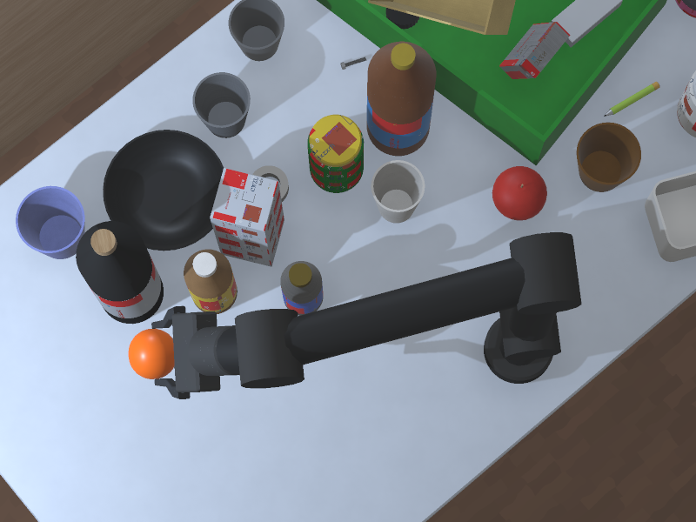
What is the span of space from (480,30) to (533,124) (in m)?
0.181

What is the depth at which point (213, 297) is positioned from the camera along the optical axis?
258.4 centimetres

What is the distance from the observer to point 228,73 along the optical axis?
2674mm

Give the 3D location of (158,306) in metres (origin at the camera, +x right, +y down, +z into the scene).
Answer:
(-0.258, 0.062, 2.691)

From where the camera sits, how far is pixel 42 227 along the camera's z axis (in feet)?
8.919

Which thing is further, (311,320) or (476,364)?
(476,364)

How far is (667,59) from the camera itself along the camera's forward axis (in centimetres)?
277.1

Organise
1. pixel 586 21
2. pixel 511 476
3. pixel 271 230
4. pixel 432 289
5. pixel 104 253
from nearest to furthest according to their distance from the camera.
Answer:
pixel 432 289 < pixel 104 253 < pixel 271 230 < pixel 586 21 < pixel 511 476

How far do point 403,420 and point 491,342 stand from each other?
0.159 m

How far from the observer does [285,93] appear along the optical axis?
9.064 ft

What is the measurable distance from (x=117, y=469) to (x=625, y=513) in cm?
109.3

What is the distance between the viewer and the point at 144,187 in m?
2.730

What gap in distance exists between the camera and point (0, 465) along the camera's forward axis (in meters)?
2.652

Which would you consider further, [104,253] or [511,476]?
[511,476]

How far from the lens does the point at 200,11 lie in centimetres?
359.5

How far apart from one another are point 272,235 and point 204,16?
3.524 ft

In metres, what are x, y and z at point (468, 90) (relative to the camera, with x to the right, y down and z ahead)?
(0.162, -0.229, 2.660)

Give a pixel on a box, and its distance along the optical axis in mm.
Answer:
(585,16), 2758 mm
